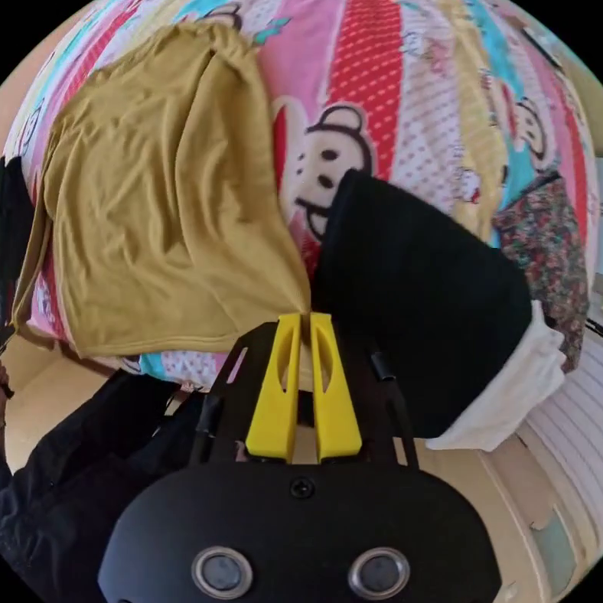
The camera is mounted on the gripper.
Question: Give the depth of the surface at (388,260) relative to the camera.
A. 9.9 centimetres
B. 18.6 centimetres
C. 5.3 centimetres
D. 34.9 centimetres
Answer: B

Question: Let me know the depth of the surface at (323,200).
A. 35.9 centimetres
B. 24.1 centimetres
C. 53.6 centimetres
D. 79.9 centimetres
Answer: B

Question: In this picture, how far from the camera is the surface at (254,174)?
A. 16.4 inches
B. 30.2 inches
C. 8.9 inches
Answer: C

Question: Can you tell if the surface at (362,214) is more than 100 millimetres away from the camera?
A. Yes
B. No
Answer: A

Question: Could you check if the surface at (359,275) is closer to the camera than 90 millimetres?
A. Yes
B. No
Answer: B

